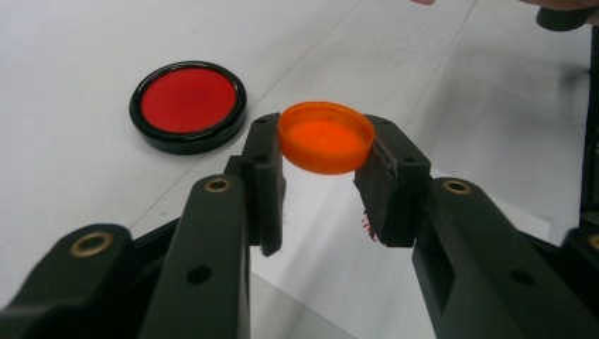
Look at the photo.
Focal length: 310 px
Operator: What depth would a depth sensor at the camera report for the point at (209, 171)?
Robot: Somewhere near 6.7 in.
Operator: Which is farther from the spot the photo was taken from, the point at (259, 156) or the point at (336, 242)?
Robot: Probably the point at (336, 242).
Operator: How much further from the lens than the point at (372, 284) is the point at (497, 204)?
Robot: Just about 1.2 in.
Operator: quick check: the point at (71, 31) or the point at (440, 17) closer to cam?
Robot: The nearer one is the point at (71, 31).
